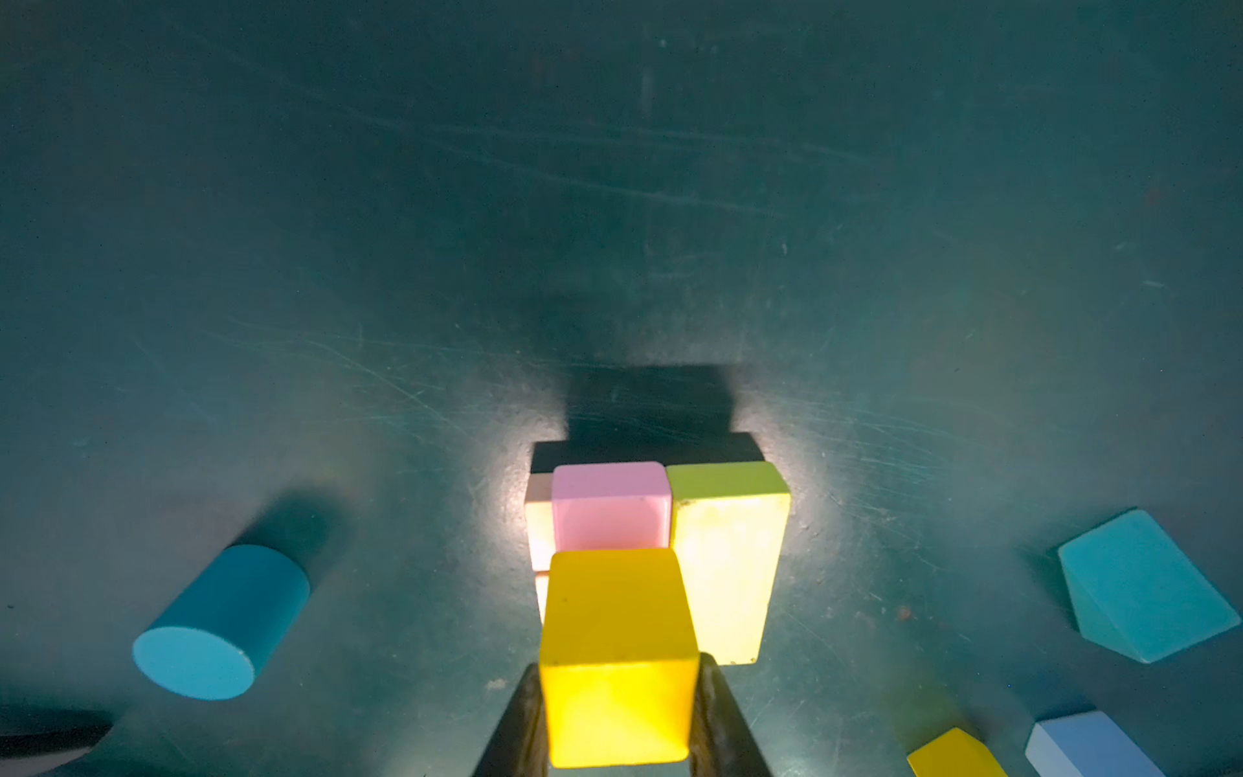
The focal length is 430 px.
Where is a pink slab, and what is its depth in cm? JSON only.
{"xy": [610, 500], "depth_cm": 10.6}
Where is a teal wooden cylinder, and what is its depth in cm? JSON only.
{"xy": [204, 651], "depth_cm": 12.1}
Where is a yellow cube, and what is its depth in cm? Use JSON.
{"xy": [619, 651], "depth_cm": 8.3}
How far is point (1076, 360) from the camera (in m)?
0.129
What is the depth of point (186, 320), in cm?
11.1
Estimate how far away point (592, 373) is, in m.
0.124
